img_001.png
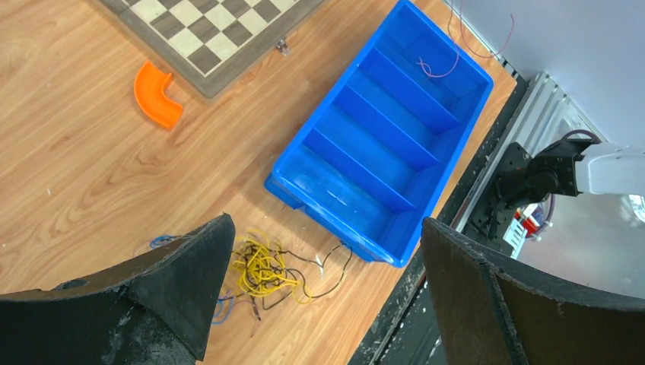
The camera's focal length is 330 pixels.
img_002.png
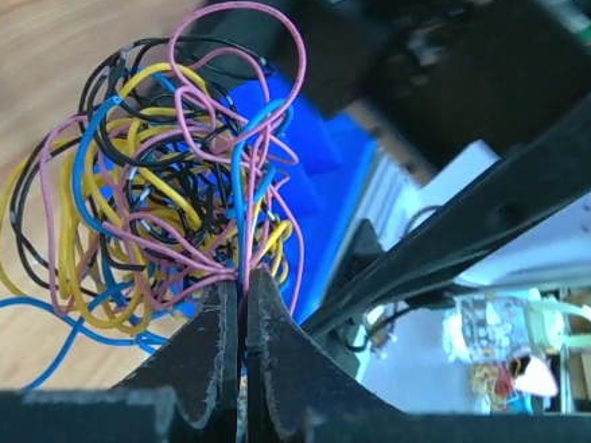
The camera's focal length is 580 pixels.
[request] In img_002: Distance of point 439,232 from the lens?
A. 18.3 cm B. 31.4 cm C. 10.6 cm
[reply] A.
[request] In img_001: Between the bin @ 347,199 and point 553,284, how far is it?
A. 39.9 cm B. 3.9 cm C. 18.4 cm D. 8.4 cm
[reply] A.
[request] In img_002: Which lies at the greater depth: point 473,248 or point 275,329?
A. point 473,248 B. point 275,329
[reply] A.
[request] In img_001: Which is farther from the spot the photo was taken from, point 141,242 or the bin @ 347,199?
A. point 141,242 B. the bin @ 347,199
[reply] B.
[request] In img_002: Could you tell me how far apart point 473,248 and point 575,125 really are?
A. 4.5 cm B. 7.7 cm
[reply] A.
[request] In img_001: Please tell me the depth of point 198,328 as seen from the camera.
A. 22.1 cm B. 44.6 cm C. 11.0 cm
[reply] C.
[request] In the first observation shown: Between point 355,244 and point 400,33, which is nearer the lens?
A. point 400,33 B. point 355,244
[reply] B.
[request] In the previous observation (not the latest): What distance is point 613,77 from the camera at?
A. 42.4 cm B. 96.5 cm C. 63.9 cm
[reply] C.
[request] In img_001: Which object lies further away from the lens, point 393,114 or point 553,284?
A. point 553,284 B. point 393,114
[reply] B.
